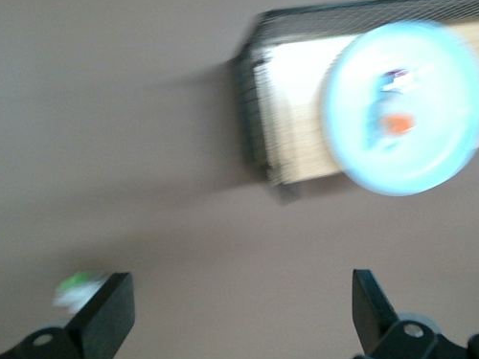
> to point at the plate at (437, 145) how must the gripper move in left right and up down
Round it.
right: 20 cm, then up: 3 cm
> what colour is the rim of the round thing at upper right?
Light blue
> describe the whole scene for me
A plain greyish-brown surface fills most of the view, with a dark mesh basket and a light blue round plate at the upper right. Two black gripper fingers come in from the bottom corners, and a small white and green item sits by the left one. The image is quite blurry.
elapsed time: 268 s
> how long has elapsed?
268 seconds have elapsed.
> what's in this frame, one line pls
A blurry wrist-cam view of a round plate with a picture on it over a dark mesh basket, with black gripper fingers at the bottom.
